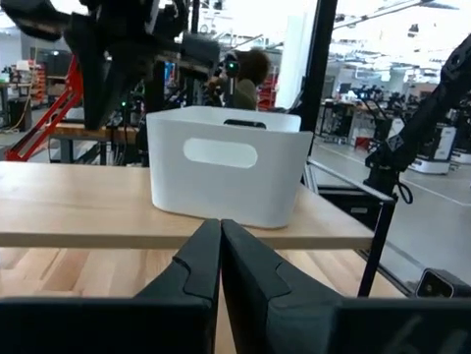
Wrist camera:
> gripper has to go left to reach the white basket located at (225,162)? (Y/N)
N.
> How far forward is the white basket, measured from the fingertips along where the gripper points, in centimeters?
14.5
